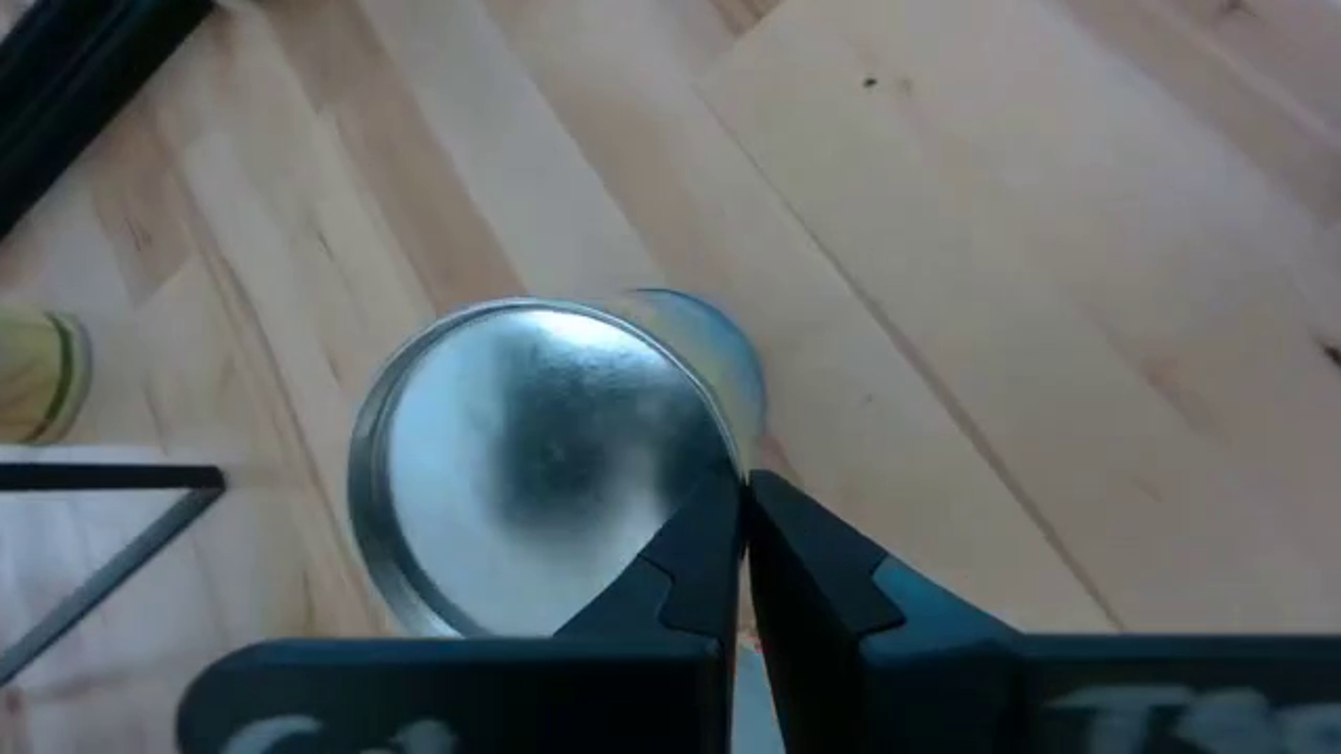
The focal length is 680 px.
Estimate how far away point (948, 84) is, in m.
0.195
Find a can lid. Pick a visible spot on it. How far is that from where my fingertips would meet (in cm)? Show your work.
Where the fingertips would meet: at (740, 502), depth ~ 11.0 cm
Can lid: at (537, 447), depth ~ 12.3 cm
Ahead = object depth - fingertip depth = 12.3 - 11.0 = 1.3 cm
Right of the fingertips ~ -3.5 cm
Down from the fingertips ~ -0.8 cm
Straight-line distance = sqrt(ahead**2 + right**2 + down**2) = sqrt(1.3**2 + (-3.5)**2 + (-0.8)**2) = 3.8 cm
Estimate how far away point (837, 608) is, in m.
0.065
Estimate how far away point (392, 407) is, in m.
0.125
